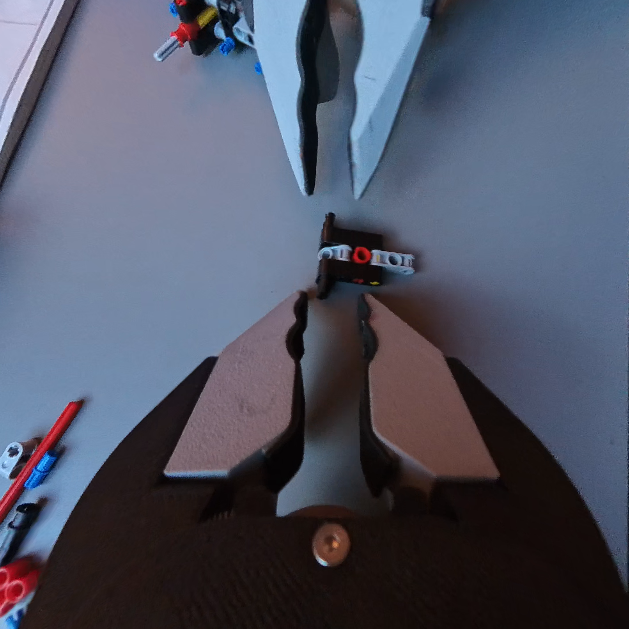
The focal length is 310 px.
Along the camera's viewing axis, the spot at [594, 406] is 5 in out.
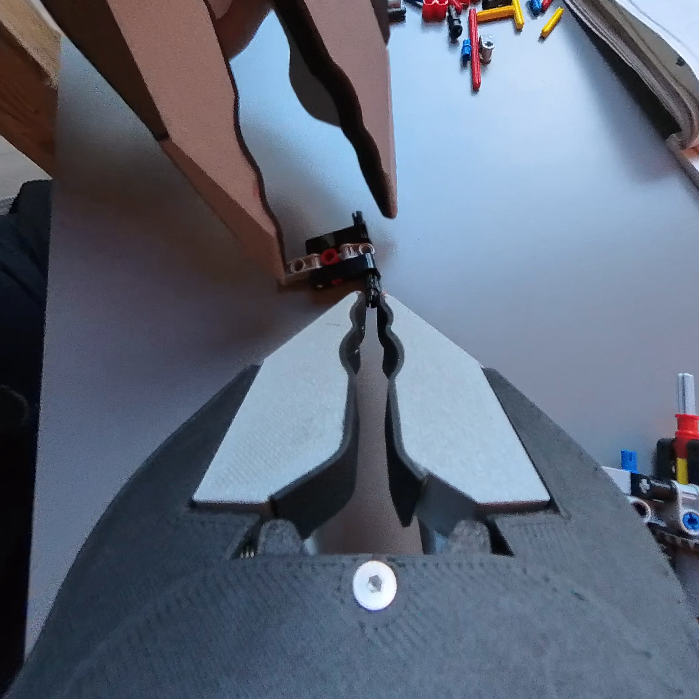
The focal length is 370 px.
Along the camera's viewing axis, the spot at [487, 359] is 6 in out.
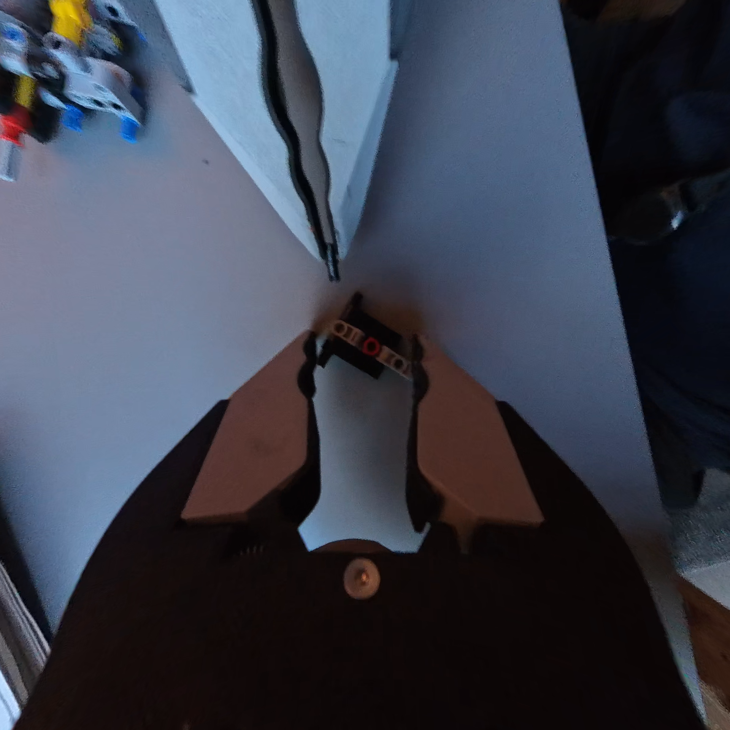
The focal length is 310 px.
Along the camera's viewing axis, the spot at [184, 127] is 6 in out.
